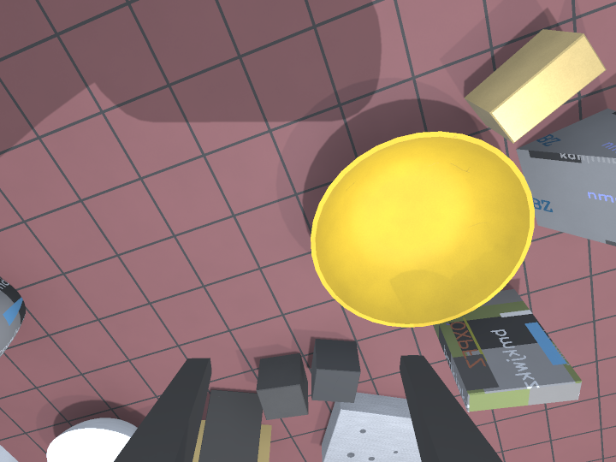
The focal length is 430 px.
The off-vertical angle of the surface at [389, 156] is 43°.
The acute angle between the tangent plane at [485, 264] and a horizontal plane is 59°.
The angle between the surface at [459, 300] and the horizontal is 65°.
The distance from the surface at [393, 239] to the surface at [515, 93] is 12.9 centimeters.
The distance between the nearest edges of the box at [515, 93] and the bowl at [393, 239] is 0.7 centimeters.
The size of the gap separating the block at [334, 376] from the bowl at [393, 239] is 5.7 centimeters.
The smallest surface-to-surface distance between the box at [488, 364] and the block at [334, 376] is 6.6 centimeters.
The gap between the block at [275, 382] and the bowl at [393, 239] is 8.7 centimeters.
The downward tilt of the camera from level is 62°.
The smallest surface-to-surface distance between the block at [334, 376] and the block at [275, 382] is 0.6 centimeters.
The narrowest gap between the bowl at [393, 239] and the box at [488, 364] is 1.2 centimeters.
